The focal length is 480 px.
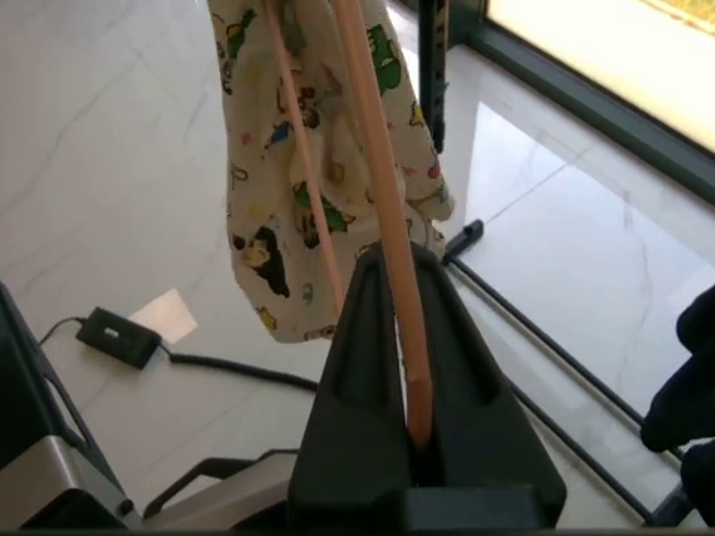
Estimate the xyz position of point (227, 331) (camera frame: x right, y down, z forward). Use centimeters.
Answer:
(-28.8, 13.9, 106.7)

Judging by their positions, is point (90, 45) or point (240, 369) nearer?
point (240, 369)

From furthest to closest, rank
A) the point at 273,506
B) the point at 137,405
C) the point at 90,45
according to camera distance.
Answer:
the point at 90,45
the point at 137,405
the point at 273,506

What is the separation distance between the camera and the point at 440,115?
713 mm

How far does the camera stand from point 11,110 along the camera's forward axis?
59.12 inches

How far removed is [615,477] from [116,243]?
3.896ft

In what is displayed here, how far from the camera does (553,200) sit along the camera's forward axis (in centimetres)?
104.8

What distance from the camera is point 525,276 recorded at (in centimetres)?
99.3

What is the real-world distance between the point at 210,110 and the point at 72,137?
434 mm

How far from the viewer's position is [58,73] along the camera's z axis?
1531 millimetres

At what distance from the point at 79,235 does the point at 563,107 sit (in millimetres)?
1242

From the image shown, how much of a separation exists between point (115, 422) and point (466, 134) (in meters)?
1.025

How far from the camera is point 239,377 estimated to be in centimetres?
102.4

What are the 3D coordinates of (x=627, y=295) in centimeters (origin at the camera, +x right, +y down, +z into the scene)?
(51.6, 5.3, 92.9)

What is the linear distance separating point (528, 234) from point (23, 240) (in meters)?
1.274

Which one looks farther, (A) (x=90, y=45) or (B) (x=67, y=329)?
(A) (x=90, y=45)

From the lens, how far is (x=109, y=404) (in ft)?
3.433

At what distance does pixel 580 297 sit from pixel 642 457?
0.299 meters

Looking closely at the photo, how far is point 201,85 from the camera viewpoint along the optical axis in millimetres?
1386

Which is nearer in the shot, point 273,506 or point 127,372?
point 273,506

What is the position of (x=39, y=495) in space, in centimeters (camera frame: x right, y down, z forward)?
(-22.5, 16.1, 33.7)

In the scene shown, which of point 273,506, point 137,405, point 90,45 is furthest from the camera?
point 90,45

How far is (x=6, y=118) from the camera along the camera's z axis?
1.490 metres
